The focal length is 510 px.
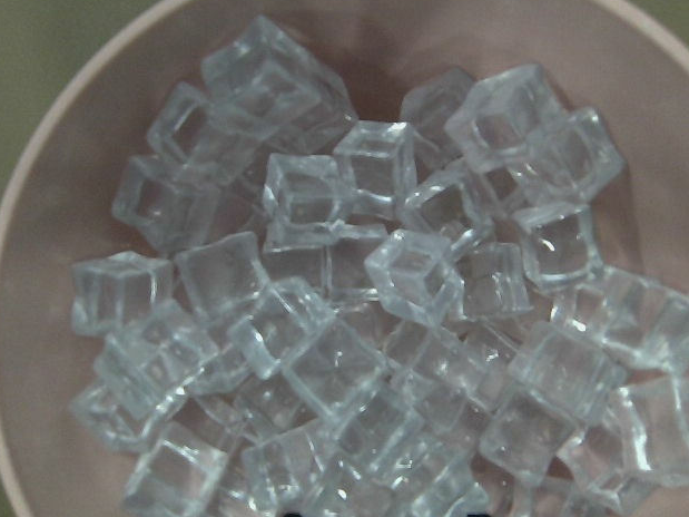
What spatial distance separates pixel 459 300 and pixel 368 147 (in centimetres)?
5.7

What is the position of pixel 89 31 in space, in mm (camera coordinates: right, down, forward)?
(-109, -97, 219)

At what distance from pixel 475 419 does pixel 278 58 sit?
121 mm

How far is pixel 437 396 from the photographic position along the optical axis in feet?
0.523

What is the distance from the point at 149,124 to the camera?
0.480 feet

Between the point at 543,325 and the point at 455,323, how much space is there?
27 millimetres

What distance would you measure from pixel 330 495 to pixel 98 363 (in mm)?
79

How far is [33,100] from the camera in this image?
0.223 meters

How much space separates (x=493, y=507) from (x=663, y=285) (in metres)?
0.085

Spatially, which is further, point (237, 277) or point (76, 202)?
point (237, 277)

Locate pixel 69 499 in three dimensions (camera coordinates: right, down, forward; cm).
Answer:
(-7.5, 6.6, 14.0)

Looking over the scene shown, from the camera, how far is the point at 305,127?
155 mm

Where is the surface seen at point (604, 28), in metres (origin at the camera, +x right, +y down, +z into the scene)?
(0.061, -0.054, 0.120)

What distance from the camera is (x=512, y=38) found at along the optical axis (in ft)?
0.453

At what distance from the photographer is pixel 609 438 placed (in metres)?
0.150

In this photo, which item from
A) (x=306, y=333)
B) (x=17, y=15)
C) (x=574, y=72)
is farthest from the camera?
(x=17, y=15)

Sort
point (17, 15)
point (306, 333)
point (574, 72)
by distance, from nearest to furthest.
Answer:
point (574, 72) < point (306, 333) < point (17, 15)

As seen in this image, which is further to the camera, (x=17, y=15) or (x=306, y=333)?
(x=17, y=15)

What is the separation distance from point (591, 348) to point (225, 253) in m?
0.113

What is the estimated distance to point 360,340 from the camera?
0.520 ft

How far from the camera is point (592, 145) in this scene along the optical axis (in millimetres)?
147

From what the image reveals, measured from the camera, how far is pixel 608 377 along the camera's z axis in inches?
5.81

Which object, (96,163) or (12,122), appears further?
(12,122)
